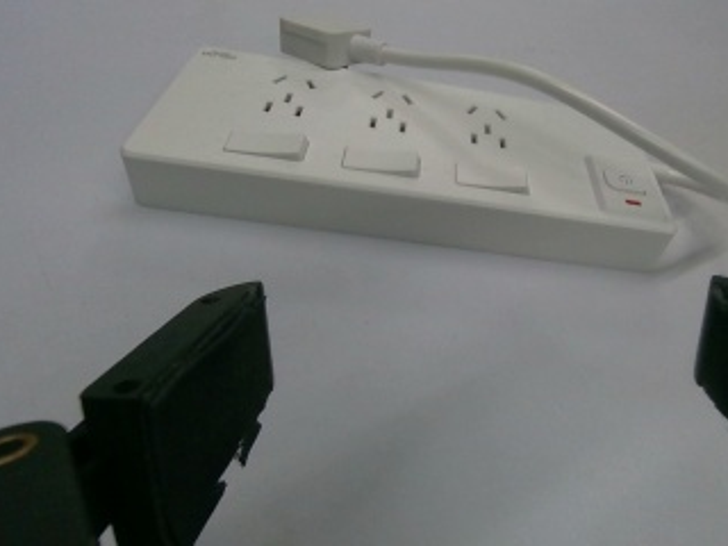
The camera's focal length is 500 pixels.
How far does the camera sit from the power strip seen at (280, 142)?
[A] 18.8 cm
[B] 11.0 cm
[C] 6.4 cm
[A]
